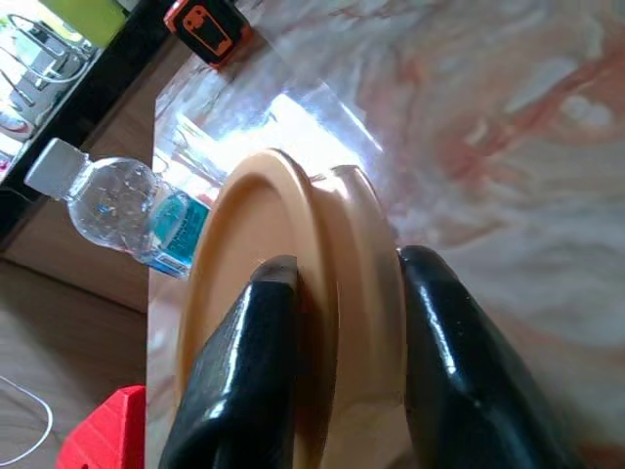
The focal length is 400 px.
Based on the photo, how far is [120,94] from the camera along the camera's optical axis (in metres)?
1.075

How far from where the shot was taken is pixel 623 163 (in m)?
0.145

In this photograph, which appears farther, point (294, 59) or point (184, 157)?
point (184, 157)

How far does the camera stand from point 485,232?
6.73 inches

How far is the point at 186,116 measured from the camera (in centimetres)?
57.2

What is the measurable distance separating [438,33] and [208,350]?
0.264 meters

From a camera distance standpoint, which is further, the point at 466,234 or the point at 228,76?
the point at 228,76

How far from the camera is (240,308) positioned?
0.230ft

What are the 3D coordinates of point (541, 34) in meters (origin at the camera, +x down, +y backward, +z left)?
(-0.100, -0.202, -0.117)

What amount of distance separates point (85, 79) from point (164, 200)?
39.63 inches

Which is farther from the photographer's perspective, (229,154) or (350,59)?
(229,154)

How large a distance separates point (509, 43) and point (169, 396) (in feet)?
0.991

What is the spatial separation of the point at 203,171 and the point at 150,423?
9.83 inches

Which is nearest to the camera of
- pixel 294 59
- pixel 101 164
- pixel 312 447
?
pixel 312 447

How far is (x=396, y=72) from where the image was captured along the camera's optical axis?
27.1 centimetres

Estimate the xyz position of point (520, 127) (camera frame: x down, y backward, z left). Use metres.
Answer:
(-0.047, -0.183, -0.097)

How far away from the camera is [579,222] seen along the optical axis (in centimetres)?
14.5

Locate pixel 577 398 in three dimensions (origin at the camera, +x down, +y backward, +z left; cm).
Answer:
(5.2, -12.2, -8.2)

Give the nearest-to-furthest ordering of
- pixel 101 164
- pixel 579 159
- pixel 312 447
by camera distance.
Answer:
pixel 312 447, pixel 579 159, pixel 101 164

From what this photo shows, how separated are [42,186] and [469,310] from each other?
9.58 inches

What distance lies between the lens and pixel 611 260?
0.132 meters

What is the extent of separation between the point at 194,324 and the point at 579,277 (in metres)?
0.174

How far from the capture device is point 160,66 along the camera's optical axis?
3.463ft
